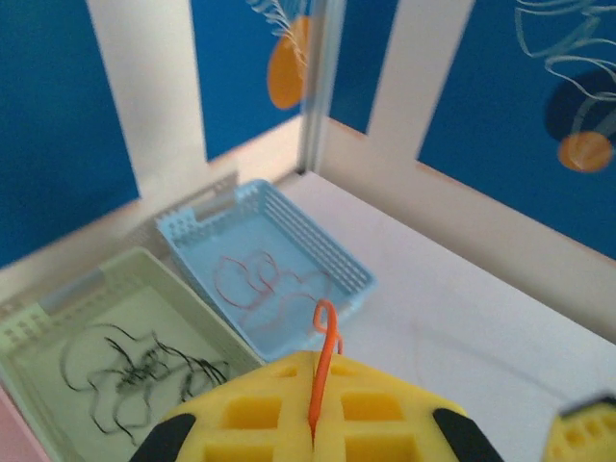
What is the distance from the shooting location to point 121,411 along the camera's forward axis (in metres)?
0.47

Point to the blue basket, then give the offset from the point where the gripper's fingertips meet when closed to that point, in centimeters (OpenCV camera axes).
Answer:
(327, 248), offset (3.0, -0.5, 52.4)

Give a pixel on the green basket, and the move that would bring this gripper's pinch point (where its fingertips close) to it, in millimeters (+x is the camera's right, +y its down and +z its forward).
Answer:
(58, 332), offset (-342, 104, 416)

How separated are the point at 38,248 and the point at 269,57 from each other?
0.44m

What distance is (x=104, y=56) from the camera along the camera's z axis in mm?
417

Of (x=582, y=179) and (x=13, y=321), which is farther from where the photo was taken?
(x=582, y=179)

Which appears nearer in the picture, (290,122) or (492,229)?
(492,229)

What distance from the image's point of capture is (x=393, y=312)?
2.025 ft

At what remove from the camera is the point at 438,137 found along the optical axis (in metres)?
0.66

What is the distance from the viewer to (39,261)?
1.584 ft

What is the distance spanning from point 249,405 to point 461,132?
64.8 centimetres

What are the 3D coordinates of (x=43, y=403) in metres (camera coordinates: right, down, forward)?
(-0.323, 0.211, 0.457)

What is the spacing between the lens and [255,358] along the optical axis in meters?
0.45

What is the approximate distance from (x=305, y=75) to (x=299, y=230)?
307mm

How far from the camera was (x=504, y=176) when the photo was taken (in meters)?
0.62

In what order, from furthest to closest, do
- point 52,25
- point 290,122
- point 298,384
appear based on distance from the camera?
point 290,122 > point 52,25 > point 298,384

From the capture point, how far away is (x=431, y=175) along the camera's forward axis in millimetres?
708

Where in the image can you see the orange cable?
(329, 339)

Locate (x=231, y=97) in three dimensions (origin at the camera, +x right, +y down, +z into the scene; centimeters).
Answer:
(-12.3, -21.2, 60.4)

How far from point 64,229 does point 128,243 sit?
109mm
